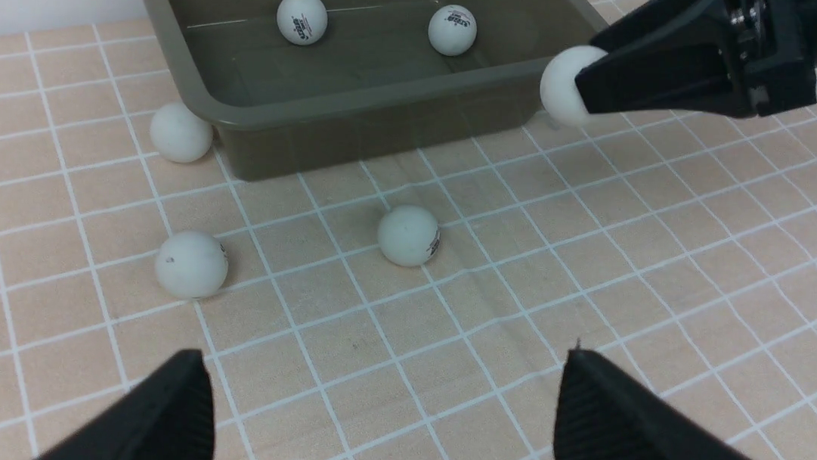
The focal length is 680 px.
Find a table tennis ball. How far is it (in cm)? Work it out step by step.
Pixel: (560, 84)
Opposite edges: (560, 121), (579, 45)
Span in pixels = sqrt((579 - 560)**2 + (121 - 45)**2) = 78 px
Actual span ~ 3.8 cm
Depth = focal length * actual span / span in pixels = 680 * 3.8 / 78 = 33.1 cm
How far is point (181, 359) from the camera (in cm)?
10.9
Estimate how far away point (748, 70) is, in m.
0.26
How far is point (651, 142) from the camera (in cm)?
57.2
